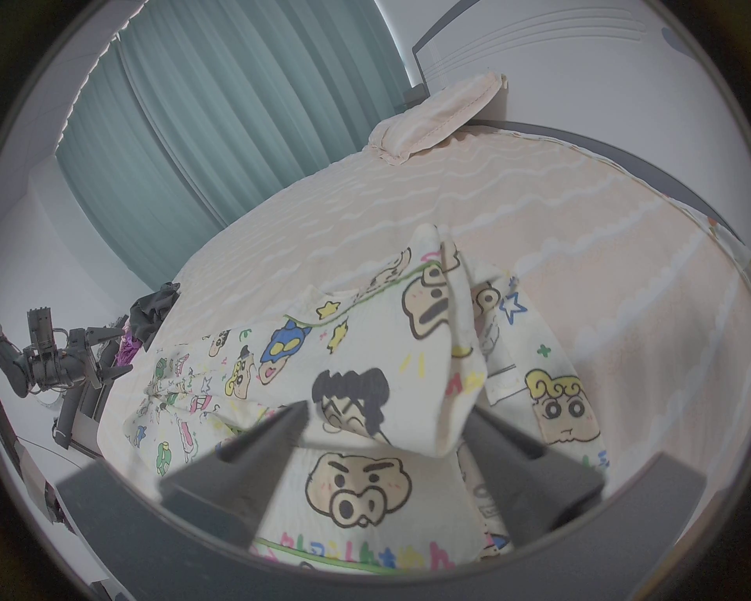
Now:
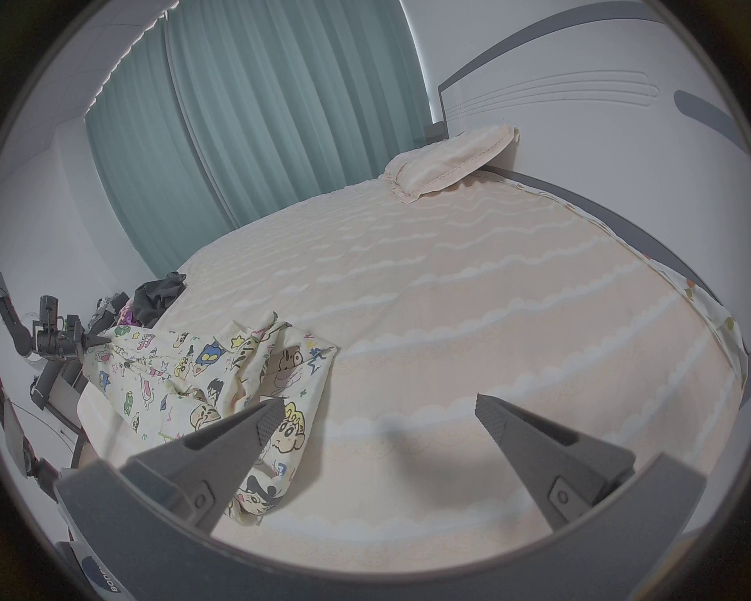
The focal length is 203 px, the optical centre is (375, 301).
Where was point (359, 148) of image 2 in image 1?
[338, 125]
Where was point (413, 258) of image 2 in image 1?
[414, 214]
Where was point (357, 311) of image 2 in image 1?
[357, 282]
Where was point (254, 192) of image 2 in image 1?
[237, 188]
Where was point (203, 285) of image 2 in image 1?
[195, 289]
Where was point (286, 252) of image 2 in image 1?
[273, 237]
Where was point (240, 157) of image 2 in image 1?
[216, 155]
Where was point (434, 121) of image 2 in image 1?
[413, 85]
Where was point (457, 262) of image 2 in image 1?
[468, 210]
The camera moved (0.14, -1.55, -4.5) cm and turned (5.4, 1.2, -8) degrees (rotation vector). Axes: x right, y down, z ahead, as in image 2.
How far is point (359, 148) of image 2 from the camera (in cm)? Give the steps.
Same point in image 1: (338, 125)
Lens distortion: too large to triangulate
Depth ≈ 121.3 cm
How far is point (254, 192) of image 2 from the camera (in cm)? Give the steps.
Same point in image 1: (237, 188)
Lens distortion: too large to triangulate
Depth ≈ 134.5 cm
